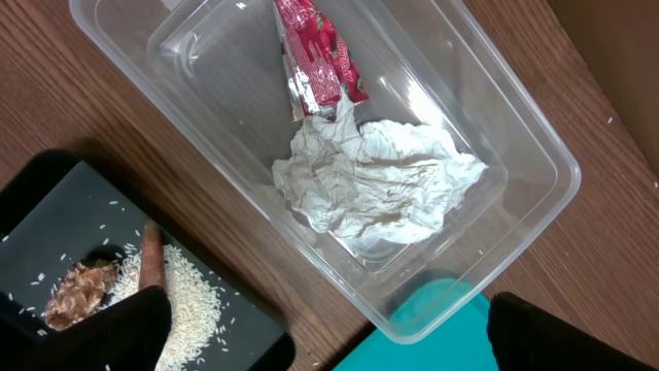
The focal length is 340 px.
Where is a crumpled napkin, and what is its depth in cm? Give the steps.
Pixel: (376, 191)
Edge pixels: (302, 122), (442, 228)
Size in pixels = √((442 - 302)² + (228 - 122)²) = 176 px
True size ≈ 15.6 cm
Distance from the camera = focal length × true size / size in pixels = 340 × 15.6 / 176 = 30.1 cm
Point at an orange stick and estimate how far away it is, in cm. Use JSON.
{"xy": [152, 257], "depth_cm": 29.1}
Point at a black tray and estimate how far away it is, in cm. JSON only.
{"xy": [62, 206], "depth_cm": 29.2}
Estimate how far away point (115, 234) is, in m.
0.301
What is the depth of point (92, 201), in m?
0.295
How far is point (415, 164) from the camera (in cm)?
30.2
